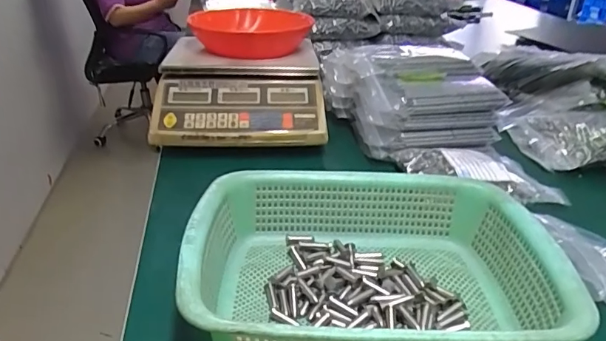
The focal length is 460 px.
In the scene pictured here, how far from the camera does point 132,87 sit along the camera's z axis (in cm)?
218.7

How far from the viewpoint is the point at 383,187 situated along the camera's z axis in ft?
1.565

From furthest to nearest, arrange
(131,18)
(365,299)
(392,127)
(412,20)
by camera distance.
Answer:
(131,18)
(412,20)
(392,127)
(365,299)

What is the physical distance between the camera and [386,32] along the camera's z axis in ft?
3.285

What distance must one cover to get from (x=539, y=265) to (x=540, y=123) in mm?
405

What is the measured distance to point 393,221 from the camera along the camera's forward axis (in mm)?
492

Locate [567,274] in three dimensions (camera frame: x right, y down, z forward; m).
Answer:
(0.199, 0.078, 0.350)

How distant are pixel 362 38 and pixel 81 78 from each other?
1.520 meters

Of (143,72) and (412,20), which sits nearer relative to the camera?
(412,20)

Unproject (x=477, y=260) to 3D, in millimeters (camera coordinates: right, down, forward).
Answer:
(176, 90, 467)

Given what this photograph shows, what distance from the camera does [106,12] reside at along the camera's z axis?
1788 millimetres

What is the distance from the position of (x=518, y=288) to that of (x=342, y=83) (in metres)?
0.454

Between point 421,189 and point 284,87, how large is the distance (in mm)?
315

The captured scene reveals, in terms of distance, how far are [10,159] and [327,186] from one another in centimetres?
146.7

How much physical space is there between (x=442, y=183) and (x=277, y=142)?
26.8cm

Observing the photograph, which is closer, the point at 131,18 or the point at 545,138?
the point at 545,138

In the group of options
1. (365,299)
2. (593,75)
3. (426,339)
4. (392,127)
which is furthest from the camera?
(593,75)

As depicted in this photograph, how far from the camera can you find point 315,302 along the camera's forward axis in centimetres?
40.5

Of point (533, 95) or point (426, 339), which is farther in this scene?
point (533, 95)

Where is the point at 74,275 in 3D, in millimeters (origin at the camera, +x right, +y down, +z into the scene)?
(-861, 395, 1713)

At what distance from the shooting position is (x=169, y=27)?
2.087 m

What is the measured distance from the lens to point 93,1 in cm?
169.3

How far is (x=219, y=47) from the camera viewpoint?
745 millimetres
